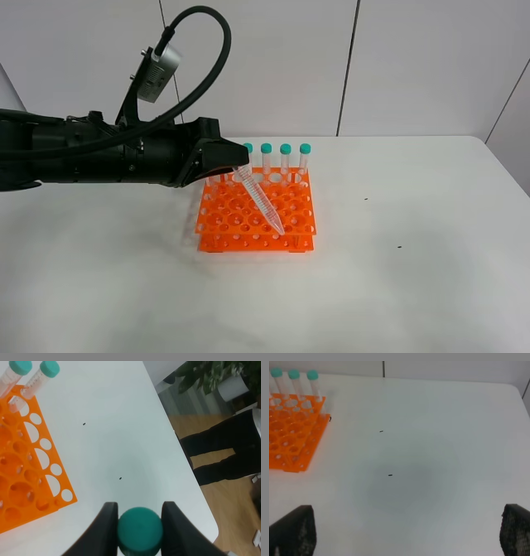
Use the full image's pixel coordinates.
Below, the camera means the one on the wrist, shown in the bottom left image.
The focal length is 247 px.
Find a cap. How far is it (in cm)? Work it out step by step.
Location: (139, 533)
Edge pixels: (117, 531), (162, 531)
Size in pixels = 162 - 117 = 45 px
Actual size ≈ 2.0 cm
Depth = focal length · actual size / size in pixels = 247 · 2.0 / 45 = 11.0 cm
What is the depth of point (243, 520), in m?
3.040
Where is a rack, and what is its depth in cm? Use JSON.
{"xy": [28, 459], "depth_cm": 30.8}
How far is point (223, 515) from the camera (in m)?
2.677
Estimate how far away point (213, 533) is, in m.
0.677
